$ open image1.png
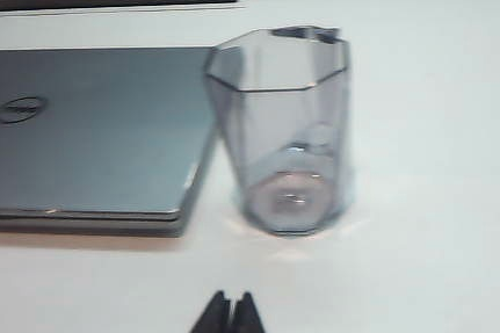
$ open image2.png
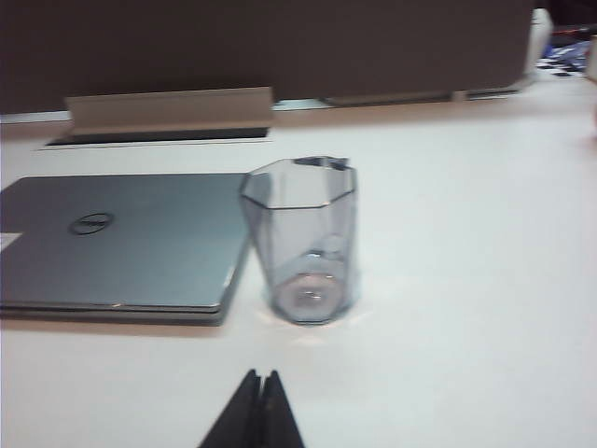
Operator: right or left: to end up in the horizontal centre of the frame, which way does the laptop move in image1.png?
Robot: right
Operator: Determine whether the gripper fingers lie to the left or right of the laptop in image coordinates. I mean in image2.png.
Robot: right
